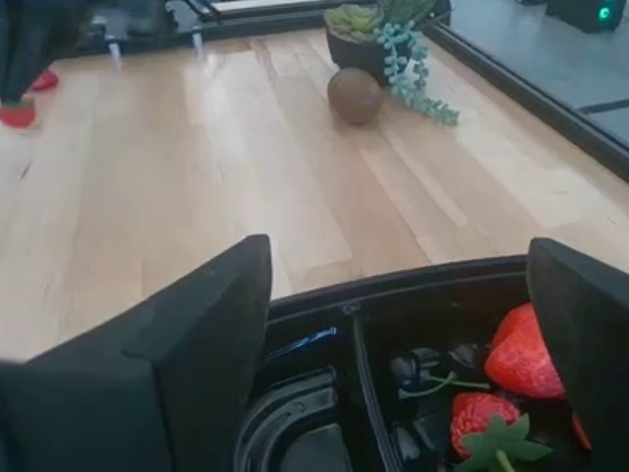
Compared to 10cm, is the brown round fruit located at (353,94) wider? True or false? False.
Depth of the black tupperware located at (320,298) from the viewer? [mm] Somewhere near 253mm.
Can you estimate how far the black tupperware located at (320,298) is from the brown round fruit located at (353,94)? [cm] Somewhere around 27.7cm.
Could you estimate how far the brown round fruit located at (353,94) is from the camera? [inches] Roughly 19.2in from the viewpoint.
